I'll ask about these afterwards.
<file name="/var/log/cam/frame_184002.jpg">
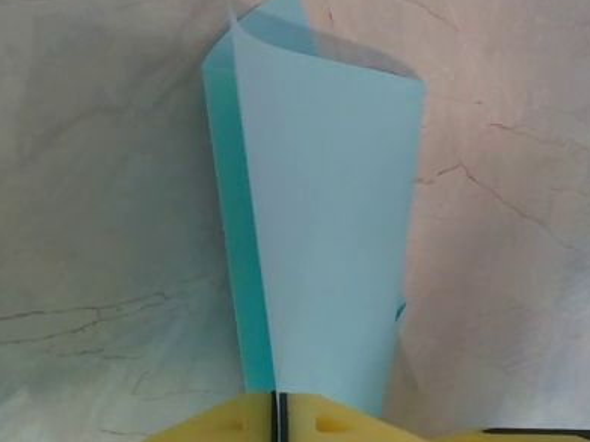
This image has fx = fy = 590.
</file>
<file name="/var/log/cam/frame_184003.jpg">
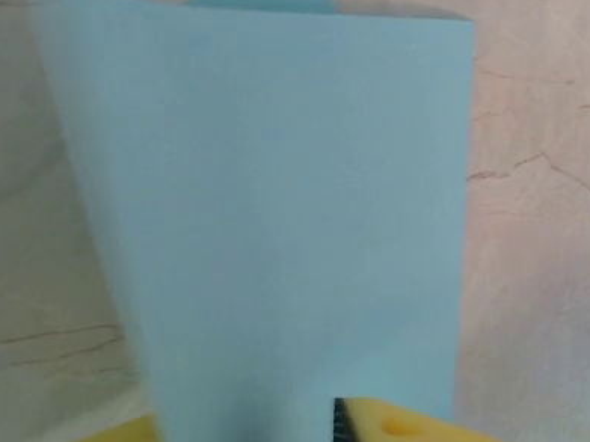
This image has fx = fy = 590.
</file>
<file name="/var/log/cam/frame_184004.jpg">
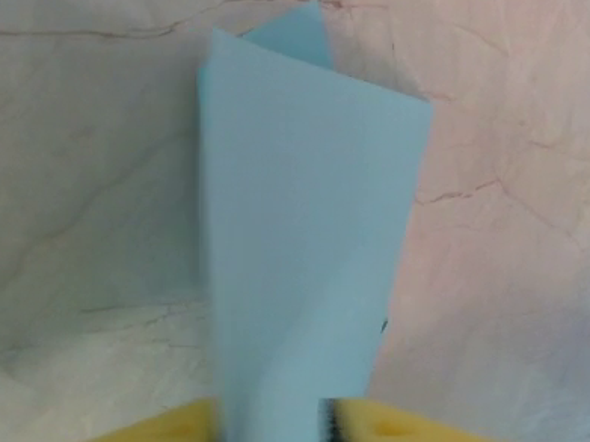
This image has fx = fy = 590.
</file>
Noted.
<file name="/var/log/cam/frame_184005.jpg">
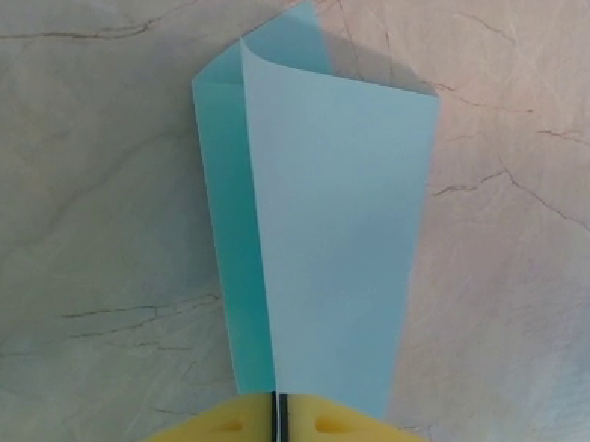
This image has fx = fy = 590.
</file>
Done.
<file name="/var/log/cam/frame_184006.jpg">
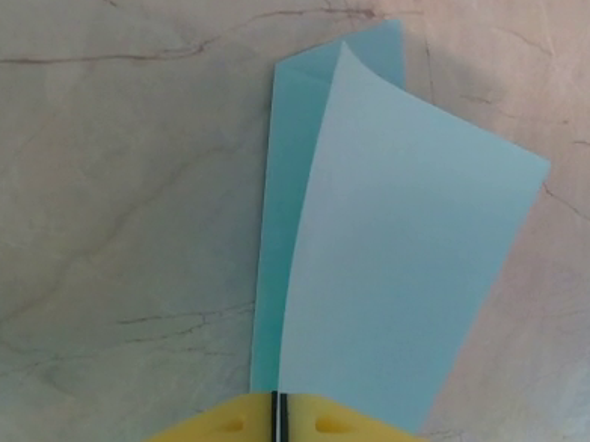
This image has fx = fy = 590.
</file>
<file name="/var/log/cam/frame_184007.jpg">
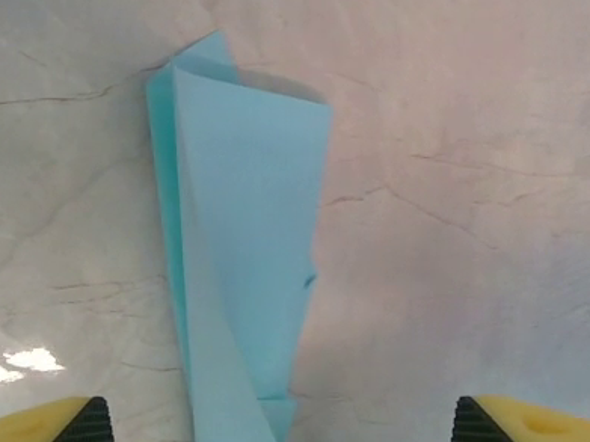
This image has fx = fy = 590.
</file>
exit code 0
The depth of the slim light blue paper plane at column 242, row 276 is 0.19 m.
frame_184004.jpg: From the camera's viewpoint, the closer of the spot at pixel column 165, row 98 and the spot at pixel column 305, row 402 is the spot at pixel column 165, row 98.
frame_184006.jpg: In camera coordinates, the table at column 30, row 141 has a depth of 0.09 m.
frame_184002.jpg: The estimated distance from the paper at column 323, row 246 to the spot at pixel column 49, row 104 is 0.06 m.
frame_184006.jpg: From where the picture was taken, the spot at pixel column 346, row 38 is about 0.11 m away.
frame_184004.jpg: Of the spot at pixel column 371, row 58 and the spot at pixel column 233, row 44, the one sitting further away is the spot at pixel column 371, row 58.
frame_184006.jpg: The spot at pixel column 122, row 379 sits 0.11 m from the camera.
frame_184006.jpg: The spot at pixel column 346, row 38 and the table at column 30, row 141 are 0.06 m apart.
